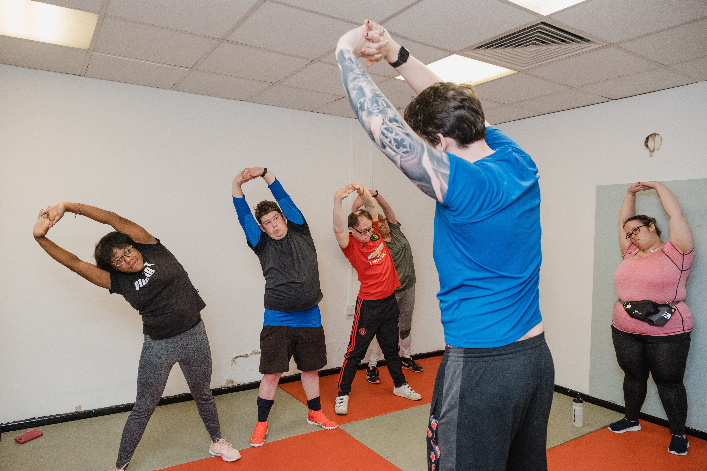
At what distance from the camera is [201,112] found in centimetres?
382

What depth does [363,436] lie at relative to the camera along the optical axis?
3148 mm

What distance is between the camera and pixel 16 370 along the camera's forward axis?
3.16m

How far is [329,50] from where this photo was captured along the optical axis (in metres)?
2.89

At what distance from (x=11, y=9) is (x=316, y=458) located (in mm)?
3082

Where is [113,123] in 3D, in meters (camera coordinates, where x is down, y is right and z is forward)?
(-0.85, -1.82, 3.47)

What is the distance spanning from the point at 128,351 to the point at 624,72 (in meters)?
4.14

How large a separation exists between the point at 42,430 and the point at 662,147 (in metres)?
4.96

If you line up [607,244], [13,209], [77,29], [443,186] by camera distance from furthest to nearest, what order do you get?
1. [607,244]
2. [13,209]
3. [77,29]
4. [443,186]

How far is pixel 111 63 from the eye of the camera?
3.08m

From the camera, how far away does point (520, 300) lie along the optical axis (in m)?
1.08

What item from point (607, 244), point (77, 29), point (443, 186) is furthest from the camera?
point (607, 244)

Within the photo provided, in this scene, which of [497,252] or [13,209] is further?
[13,209]

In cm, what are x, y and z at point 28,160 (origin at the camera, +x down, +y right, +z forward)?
(-52, -227, 319)

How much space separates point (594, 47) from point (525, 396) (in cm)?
250

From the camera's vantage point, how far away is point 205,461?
110 inches

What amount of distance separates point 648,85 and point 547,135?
1011 millimetres

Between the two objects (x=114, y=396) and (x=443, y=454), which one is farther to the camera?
(x=114, y=396)

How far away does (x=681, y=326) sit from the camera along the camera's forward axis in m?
3.14

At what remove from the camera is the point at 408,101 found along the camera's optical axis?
13.1 feet

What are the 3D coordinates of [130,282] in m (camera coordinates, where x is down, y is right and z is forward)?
(0.27, -1.27, 2.60)

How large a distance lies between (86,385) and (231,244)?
1.50m

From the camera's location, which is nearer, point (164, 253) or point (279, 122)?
point (164, 253)
